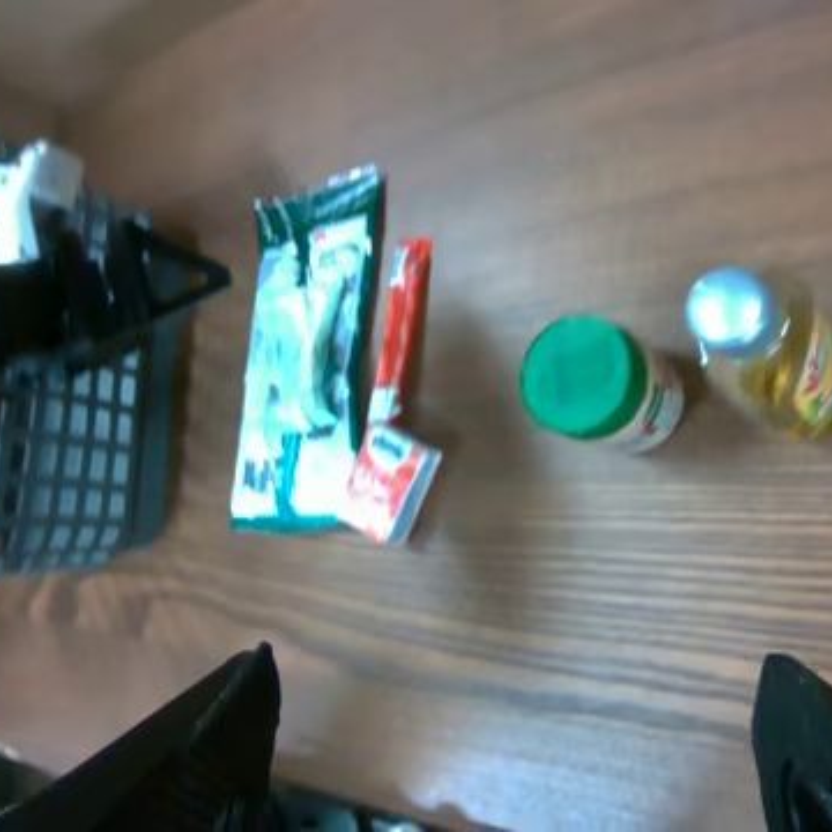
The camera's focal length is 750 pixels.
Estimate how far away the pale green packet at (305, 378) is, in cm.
63.7
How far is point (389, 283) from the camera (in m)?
0.596
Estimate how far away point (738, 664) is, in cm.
40.9
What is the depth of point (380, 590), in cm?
55.2
